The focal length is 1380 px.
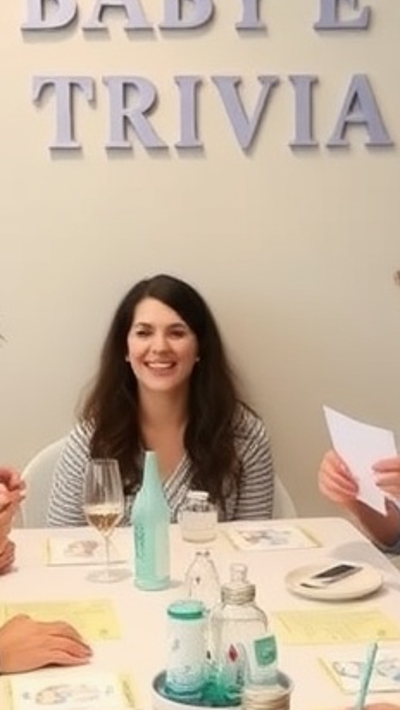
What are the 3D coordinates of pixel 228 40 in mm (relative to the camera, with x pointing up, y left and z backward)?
(776, -70, -3382)

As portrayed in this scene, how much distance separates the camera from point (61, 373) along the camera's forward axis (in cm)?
343

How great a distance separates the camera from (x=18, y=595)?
2394 millimetres

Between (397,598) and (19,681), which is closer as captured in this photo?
(19,681)

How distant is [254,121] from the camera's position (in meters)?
3.40

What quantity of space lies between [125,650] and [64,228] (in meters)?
1.53

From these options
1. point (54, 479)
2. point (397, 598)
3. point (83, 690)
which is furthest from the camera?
point (54, 479)

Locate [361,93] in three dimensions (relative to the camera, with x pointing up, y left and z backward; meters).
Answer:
(0.65, -0.40, -3.43)

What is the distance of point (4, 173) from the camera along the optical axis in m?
3.35

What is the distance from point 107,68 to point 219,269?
567 millimetres

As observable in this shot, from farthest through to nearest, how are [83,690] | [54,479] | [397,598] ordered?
1. [54,479]
2. [397,598]
3. [83,690]

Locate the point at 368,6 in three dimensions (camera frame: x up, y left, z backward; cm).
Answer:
(87, -42, -341)

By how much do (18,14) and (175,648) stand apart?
192cm

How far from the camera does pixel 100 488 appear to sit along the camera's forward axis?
93.5 inches

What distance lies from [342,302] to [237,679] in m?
1.80

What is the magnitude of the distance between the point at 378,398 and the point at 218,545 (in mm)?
1013

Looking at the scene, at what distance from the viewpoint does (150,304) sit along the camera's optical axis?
10.7 feet

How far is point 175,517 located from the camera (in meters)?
3.09

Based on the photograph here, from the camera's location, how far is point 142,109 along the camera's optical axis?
336 cm

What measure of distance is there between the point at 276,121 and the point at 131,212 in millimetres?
428

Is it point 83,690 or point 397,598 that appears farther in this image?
point 397,598

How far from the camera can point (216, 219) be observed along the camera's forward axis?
3433 mm
